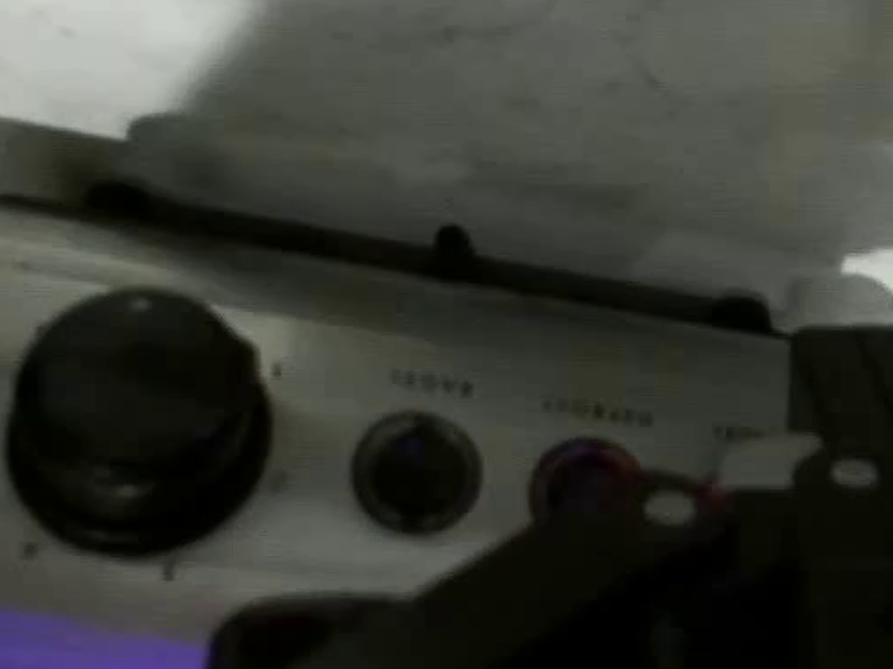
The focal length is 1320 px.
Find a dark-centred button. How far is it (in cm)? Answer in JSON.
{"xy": [418, 472], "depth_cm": 17.0}
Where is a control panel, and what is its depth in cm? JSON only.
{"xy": [294, 547], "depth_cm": 16.1}
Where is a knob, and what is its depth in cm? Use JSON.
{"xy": [138, 424], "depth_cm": 15.3}
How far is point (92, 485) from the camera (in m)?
0.152
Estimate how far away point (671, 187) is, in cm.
19.9
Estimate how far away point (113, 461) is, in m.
0.150
